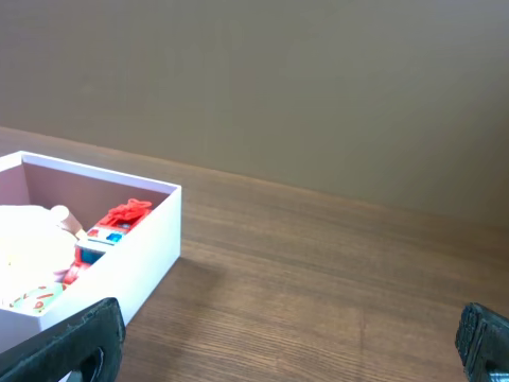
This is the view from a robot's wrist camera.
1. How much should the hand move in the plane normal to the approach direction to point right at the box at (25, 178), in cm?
left by 30.8, then down by 7.7
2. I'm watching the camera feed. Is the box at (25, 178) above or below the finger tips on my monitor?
above
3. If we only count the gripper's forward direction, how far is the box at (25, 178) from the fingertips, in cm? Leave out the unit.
28.1
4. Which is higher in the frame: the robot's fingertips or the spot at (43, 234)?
the spot at (43, 234)
